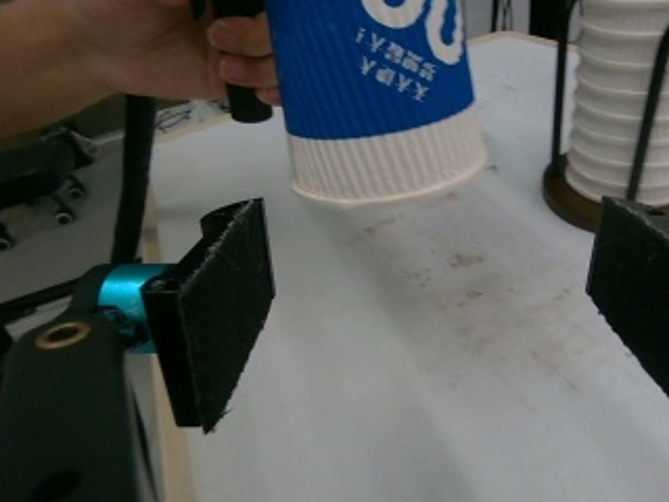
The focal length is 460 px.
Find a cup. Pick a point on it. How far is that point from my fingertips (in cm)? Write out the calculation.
Where the fingertips would meet: at (430, 276), depth ~ 11.2 cm
Cup: at (371, 57), depth ~ 12.7 cm
Ahead = object depth - fingertip depth = 12.7 - 11.2 = 1.5 cm
Right of the fingertips ~ -1.5 cm
Down from the fingertips ~ -6.1 cm
Straight-line distance = sqrt(ahead**2 + right**2 + down**2) = sqrt(1.5**2 + (-1.5)**2 + (-6.1)**2) = 6.5 cm
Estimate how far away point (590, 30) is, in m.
0.245
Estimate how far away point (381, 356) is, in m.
0.234
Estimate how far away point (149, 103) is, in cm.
28.3
